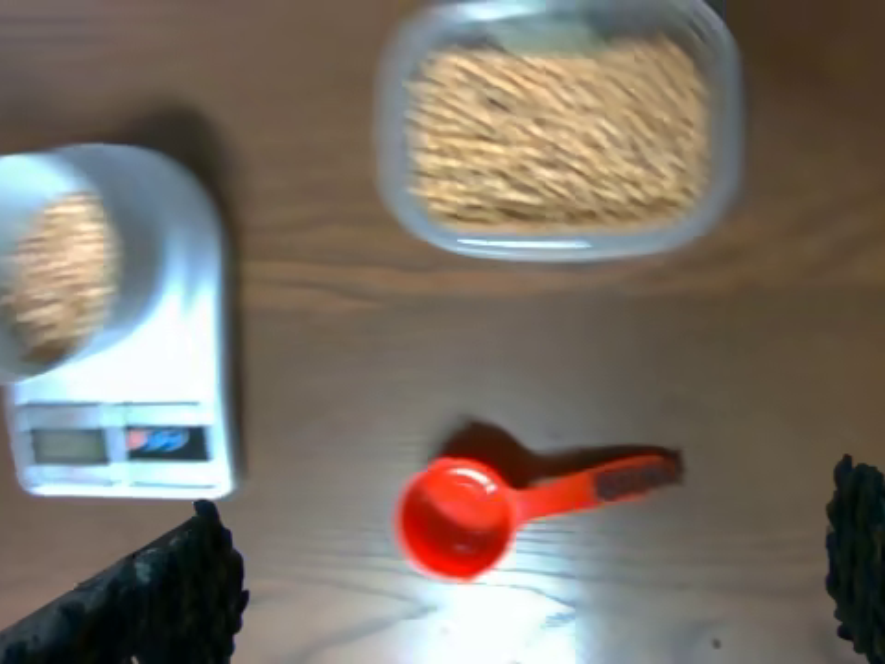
> Fingers closer to the white scale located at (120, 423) or the bowl located at (707, 37)?
the bowl
> How much distance separates the camera from the scoop located at (465, 513)?
33.3 centimetres
> Left or right of the gripper: the scoop located at (465, 513)?
left
